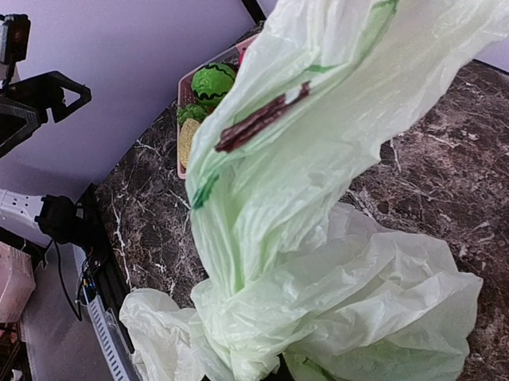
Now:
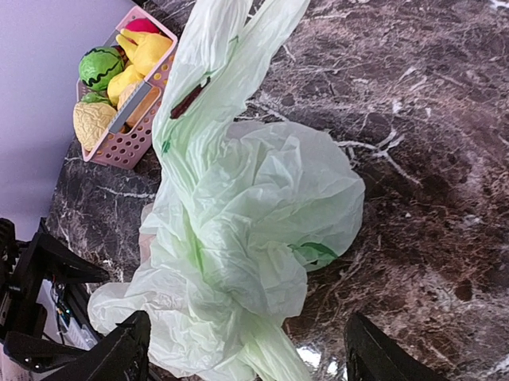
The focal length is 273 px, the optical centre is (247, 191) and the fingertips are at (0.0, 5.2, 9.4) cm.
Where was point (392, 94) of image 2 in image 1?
[464, 240]
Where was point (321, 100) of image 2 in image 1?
[410, 220]
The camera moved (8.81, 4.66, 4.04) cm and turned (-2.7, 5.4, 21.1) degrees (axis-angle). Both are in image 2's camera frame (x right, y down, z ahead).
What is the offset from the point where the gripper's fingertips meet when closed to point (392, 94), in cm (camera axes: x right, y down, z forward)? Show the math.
In image 1: (464, 240)
Lens distortion: too large to triangulate
Depth by eye ≈ 22.0 cm
Right of the camera ≈ 13.6 cm
Down from the camera ≈ -9.0 cm
Offset = (right, down, depth) − fingertips = (13.6, -9.0, 22.0) − (0.0, 5.2, 9.4) = (13.6, -14.2, 12.6) cm
Is that point where the fingertips would close? no
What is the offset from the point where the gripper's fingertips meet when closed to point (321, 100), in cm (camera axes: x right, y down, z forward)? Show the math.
In image 1: (410, 220)
Lens distortion: too large to triangulate
Depth by eye ≈ 25.9 cm
Right of the camera ≈ 7.5 cm
Down from the camera ≈ -9.2 cm
Offset = (right, down, depth) − fingertips = (7.5, -9.2, 25.9) − (0.0, 5.2, 9.4) = (7.5, -14.4, 16.5) cm
Is that point where the fingertips would close? no
